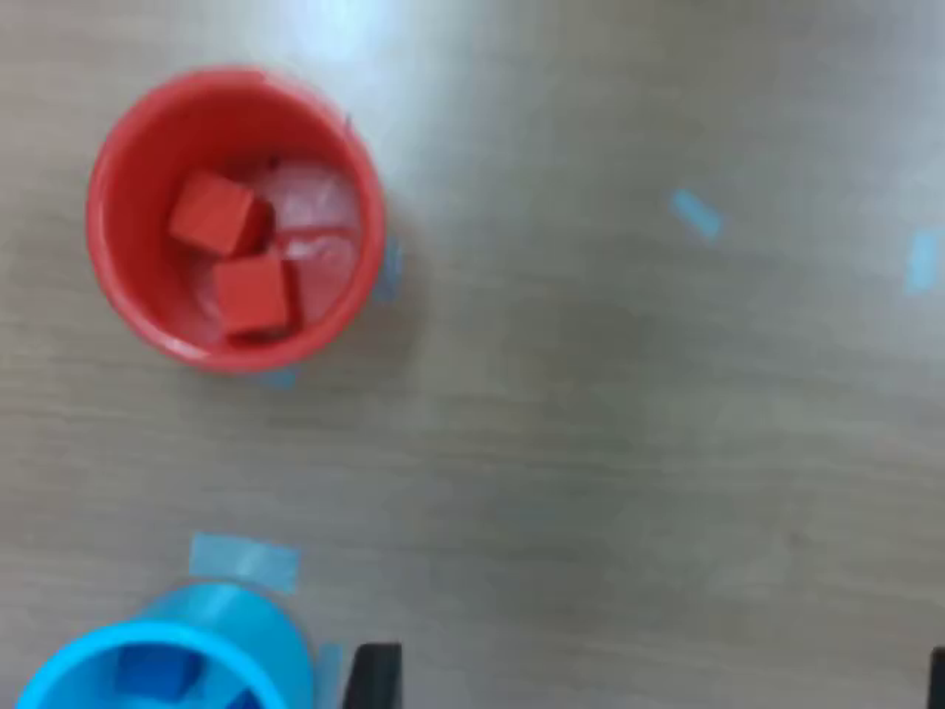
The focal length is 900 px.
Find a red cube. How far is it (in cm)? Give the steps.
Pixel: (217, 217)
Opposite edges: (178, 199), (263, 234)
Size in pixels = sqrt((263 - 178)^2 + (234 - 199)^2) = 92 px
True size: about 3.3 cm
Distance from the camera = focal length * true size / size in pixels = 900 * 3.3 / 92 = 32.3 cm
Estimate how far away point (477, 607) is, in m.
0.38
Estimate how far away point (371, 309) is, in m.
0.37
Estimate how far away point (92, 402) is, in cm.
36.9
